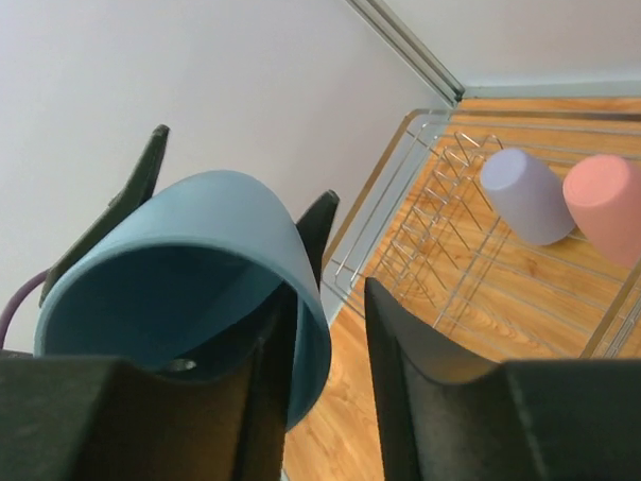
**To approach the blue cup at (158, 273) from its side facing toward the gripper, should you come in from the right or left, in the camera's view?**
right

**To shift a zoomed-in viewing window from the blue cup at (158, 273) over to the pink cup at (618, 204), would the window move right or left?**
right

